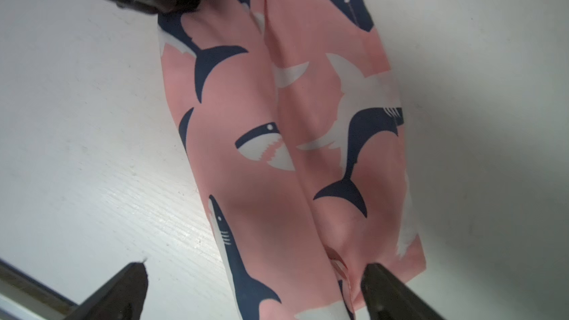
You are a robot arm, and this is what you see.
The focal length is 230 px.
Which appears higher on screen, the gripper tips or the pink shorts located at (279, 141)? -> the pink shorts located at (279, 141)
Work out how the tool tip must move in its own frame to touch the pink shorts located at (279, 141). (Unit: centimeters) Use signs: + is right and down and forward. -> (1.6, -2.5, 6.8)
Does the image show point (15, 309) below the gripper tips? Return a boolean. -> true
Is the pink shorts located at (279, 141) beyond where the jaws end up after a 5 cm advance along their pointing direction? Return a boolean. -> true
